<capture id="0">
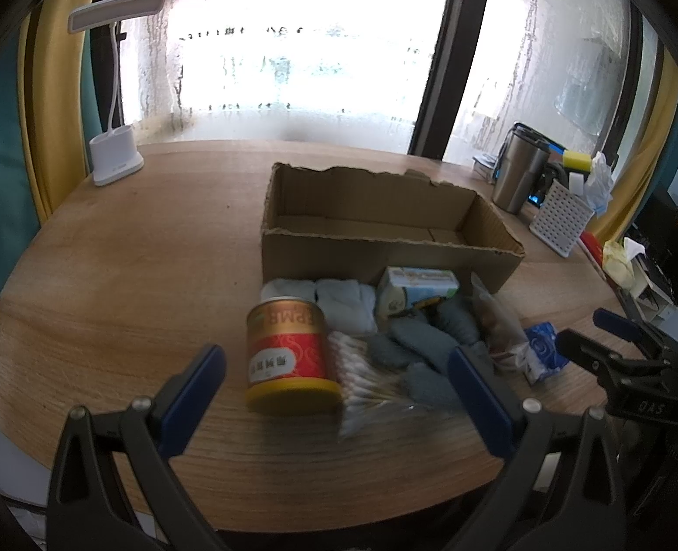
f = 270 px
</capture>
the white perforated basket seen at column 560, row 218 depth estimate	35cm.
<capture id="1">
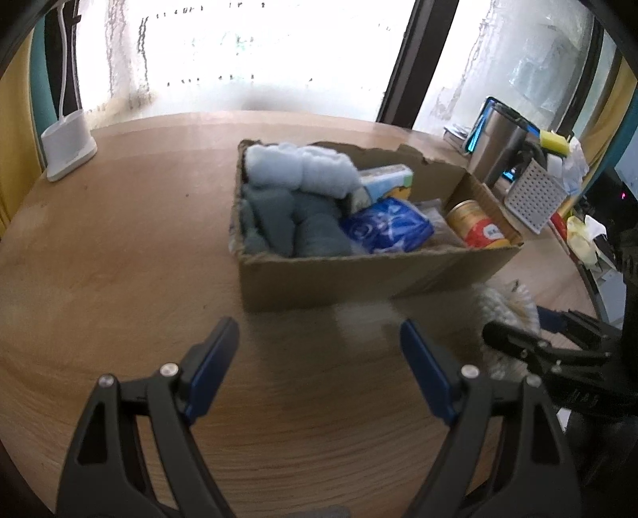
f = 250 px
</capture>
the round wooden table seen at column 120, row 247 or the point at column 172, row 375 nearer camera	The point at column 172, row 375.
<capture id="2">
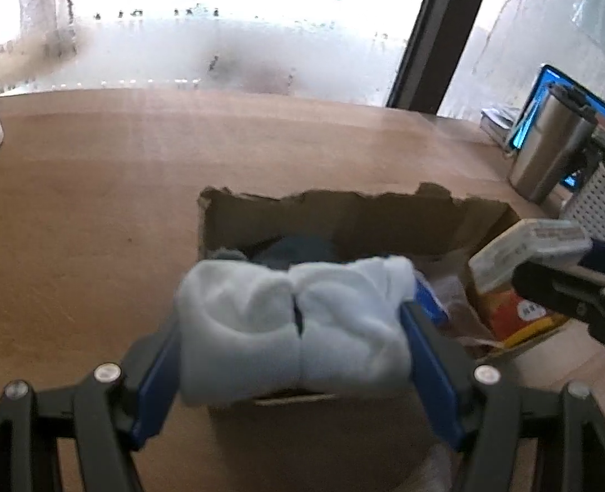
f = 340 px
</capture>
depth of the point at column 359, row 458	18cm.
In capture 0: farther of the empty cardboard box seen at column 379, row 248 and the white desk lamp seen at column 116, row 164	The white desk lamp.
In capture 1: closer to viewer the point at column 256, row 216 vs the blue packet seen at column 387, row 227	The point at column 256, row 216.
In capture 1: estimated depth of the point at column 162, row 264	17cm.
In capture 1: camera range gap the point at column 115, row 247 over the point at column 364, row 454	5cm.
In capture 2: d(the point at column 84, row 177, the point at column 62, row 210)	5cm.
